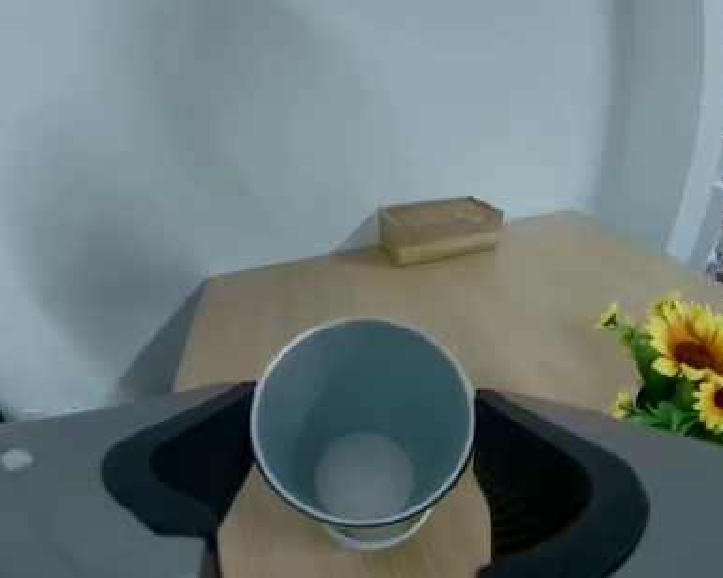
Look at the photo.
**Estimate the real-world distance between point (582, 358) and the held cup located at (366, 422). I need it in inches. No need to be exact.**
around 14in

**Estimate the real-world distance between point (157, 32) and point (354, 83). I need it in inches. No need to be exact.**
around 14in

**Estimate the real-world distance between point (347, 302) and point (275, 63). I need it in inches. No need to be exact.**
around 16in

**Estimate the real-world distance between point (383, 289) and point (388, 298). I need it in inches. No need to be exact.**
around 1in

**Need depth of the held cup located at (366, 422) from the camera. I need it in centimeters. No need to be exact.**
around 12cm

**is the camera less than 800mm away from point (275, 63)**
yep

